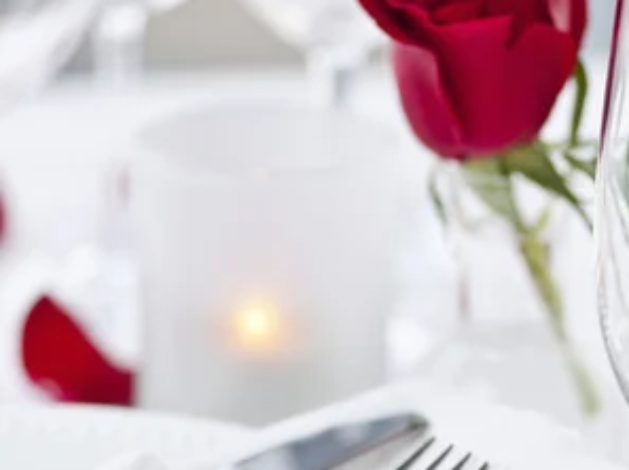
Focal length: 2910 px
Query: Planning a pinch grasp on the frosted glass candle holder at x=263, y=257: how wide is it? Answer in metres. Leave out the unit.
Result: 0.069
Query: Report the depth value at the glass vase. Answer in metres. Leave out the unit.
Result: 0.785
Query: Estimate the distance that separates the glass vase at x=513, y=295 and the red rose at x=481, y=11. Answer in metres. Leave out the unit.
Result: 0.097
